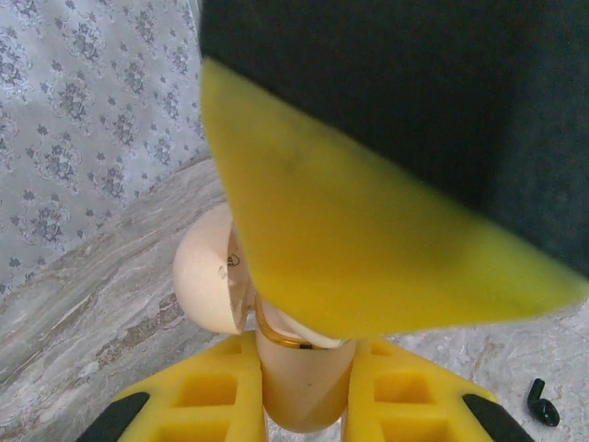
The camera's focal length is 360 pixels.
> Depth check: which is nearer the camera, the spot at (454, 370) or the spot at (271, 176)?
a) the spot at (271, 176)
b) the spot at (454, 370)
a
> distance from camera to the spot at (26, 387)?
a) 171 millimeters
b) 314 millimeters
b
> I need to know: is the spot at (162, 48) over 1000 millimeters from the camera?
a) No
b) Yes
a
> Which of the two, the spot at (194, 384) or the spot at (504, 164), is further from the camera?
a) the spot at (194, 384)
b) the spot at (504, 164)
a
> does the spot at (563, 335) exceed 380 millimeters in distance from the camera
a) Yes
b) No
b
